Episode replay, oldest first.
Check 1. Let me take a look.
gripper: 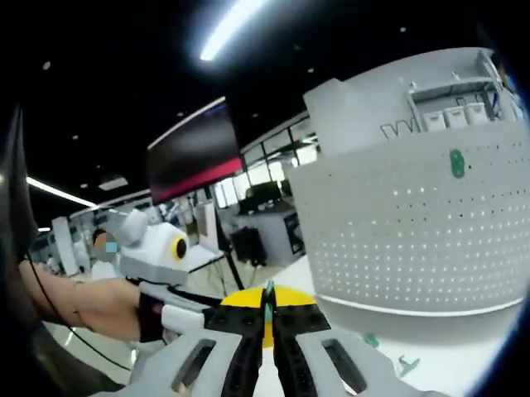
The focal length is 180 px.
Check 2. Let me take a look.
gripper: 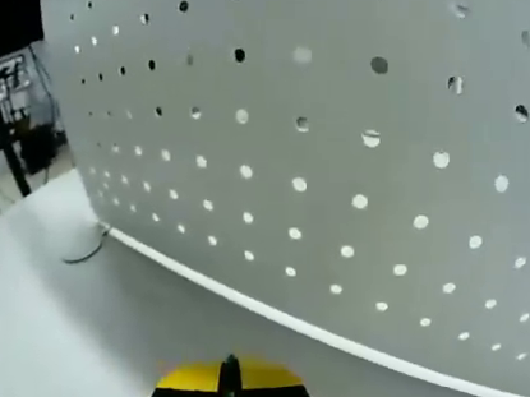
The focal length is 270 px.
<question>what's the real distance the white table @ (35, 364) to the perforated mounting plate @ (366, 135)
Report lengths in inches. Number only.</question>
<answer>9.4</answer>
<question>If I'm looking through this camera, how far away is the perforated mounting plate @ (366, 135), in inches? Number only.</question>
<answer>3.5</answer>
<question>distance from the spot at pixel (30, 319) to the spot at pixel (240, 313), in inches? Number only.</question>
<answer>7.0</answer>
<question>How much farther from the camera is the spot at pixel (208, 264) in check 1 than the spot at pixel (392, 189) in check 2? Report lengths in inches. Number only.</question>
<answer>23.8</answer>
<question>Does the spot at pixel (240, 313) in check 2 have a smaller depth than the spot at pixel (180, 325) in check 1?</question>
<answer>No.</answer>
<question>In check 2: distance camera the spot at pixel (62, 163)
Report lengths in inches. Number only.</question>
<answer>98.6</answer>
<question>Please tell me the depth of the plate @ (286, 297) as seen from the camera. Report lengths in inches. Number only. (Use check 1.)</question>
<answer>3.5</answer>
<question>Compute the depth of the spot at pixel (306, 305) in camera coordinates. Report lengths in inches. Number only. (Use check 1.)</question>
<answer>3.1</answer>
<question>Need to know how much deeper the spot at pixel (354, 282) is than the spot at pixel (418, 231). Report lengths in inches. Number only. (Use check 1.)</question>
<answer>4.9</answer>
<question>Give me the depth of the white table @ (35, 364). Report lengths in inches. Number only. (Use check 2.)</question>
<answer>4.4</answer>
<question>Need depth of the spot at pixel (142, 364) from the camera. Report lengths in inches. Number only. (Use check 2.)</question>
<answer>5.2</answer>
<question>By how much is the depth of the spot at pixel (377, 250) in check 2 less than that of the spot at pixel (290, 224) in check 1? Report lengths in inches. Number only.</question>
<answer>94.8</answer>
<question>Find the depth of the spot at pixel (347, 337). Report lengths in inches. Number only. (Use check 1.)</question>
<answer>1.9</answer>
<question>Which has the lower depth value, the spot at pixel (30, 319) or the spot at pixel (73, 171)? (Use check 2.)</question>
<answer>spot at pixel (30, 319)</answer>
